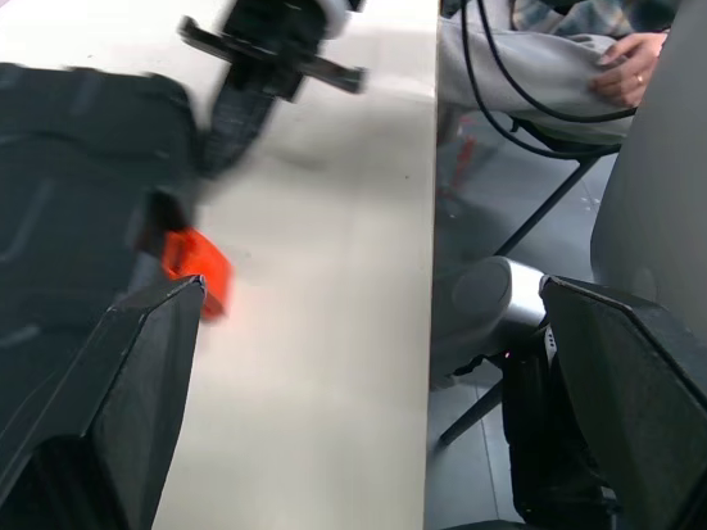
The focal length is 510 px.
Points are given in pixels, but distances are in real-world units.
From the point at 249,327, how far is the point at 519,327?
0.26 m

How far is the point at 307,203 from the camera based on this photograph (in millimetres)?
310

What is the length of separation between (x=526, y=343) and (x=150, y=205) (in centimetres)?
32.5

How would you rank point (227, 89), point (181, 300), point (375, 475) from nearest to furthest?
point (181, 300)
point (375, 475)
point (227, 89)

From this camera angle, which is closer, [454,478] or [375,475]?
[375,475]

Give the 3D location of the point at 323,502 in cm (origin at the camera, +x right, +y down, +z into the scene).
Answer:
(-1.2, 9.8, 20.7)

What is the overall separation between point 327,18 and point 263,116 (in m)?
0.06

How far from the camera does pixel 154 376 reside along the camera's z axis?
2.93 inches

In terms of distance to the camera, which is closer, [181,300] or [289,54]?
[181,300]

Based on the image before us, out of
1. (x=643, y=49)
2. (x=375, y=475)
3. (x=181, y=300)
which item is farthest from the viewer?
(x=643, y=49)

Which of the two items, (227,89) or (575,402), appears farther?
(227,89)

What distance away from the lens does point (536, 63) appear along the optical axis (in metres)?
0.86

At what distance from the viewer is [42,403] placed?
6.0cm

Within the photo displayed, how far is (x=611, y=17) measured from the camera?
885 mm

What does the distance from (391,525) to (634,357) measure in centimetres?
16.4

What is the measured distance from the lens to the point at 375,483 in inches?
8.49

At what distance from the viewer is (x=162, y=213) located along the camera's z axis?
0.23 m

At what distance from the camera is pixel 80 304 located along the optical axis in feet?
0.62

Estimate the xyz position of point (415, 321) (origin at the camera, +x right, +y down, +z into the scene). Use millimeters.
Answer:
(32, 30, 271)

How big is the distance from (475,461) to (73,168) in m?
0.86

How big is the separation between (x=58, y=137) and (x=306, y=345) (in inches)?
6.31

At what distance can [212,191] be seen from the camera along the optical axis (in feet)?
0.99

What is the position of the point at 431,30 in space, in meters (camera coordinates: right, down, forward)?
(0.074, -0.225, 0.487)
